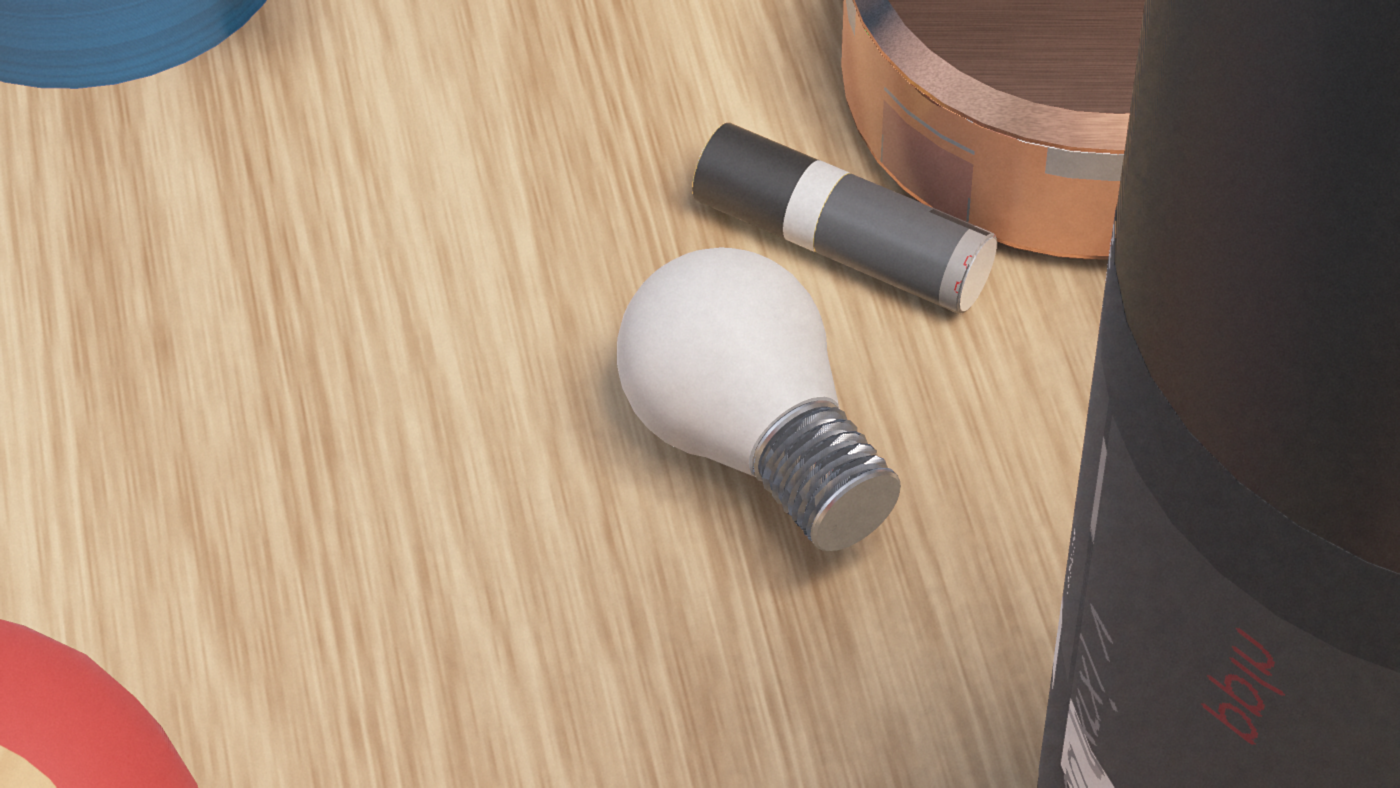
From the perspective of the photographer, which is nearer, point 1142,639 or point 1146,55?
point 1146,55

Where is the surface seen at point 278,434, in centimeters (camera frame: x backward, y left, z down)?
(-53.2, 6.7, 0.6)

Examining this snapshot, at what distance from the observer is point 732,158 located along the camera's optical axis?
1.801 feet

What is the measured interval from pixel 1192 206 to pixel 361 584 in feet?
0.740

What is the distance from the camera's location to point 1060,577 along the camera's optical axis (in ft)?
1.686

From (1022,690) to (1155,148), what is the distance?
0.191 metres

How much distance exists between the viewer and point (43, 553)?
519 mm

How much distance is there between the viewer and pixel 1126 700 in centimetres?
38.2

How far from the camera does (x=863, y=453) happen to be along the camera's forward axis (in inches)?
19.74

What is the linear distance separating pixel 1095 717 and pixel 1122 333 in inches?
2.50

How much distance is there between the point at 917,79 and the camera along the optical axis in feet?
1.756

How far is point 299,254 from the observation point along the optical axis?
0.555 meters

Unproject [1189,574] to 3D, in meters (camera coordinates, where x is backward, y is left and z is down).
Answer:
(-0.352, -0.052, 0.019)

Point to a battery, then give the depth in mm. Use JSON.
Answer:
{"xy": [844, 217], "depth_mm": 542}

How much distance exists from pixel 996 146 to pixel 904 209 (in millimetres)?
19

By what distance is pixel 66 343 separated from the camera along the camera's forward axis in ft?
1.785

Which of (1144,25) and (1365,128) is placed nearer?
(1365,128)

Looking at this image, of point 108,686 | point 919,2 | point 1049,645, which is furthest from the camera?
point 919,2
